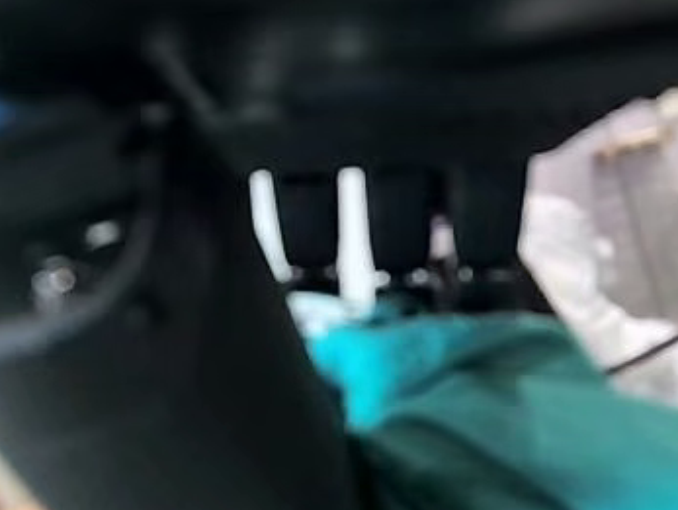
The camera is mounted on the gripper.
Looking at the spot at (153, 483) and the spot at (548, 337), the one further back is the spot at (548, 337).
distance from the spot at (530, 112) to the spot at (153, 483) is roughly 0.061 m
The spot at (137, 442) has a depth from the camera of 0.065 m.
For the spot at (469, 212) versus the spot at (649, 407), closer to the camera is the spot at (649, 407).
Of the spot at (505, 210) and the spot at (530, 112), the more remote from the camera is the spot at (505, 210).
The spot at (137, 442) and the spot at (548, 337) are 0.071 m apart.
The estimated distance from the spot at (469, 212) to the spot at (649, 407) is 0.046 m.
